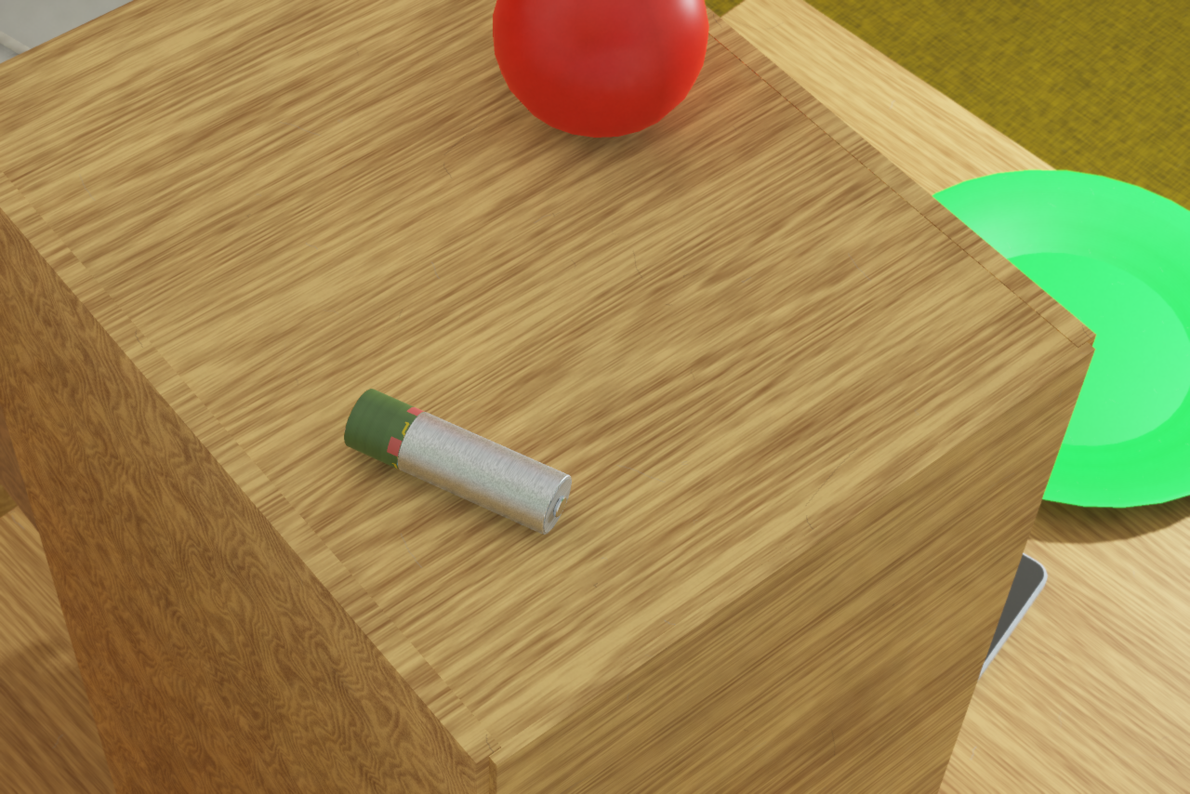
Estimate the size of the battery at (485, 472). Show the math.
Real size ≈ 6.7 cm
Opposite edges: (350, 412), (563, 508)
Size in pixels = √((563 - 350)² + (508 - 412)²) = 234 px
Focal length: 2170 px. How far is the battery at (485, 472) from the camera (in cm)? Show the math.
Distance from the camera = focal length × real size / size in pixels = 2170 × 6.7 / 234 = 62.1 cm
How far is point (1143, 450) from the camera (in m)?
1.247
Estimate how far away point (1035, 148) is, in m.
2.320
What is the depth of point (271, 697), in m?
0.724
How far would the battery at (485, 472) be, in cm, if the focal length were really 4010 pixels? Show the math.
Distance from the camera = focal length × real size / size in pixels = 4010 × 6.7 / 234 = 114.8 cm
